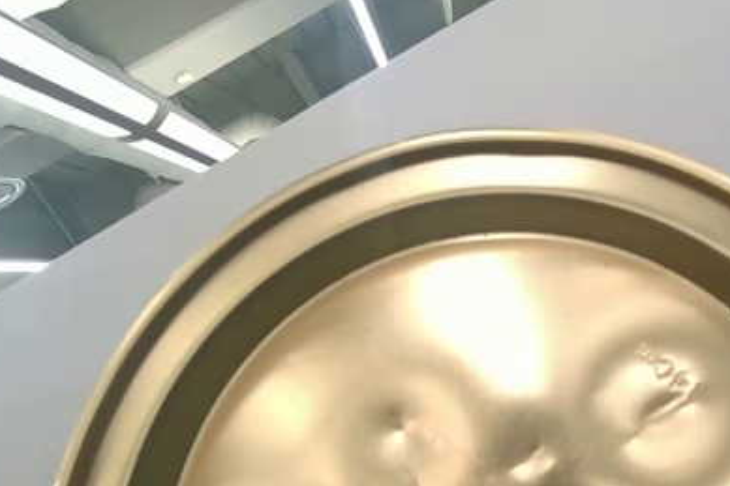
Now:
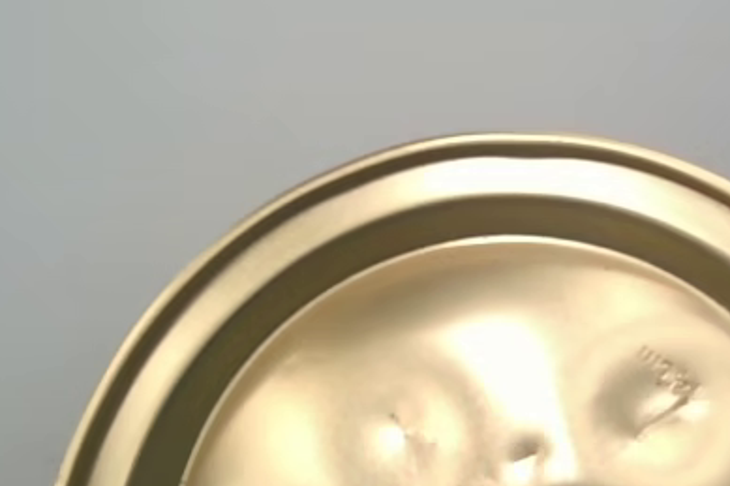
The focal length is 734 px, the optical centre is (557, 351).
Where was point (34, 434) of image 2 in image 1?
out of view
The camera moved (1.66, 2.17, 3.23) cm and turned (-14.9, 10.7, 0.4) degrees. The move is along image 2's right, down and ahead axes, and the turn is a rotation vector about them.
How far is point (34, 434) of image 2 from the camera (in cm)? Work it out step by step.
Same point in image 1: out of view, so can't triangulate
Depth ≈ 34.4 cm
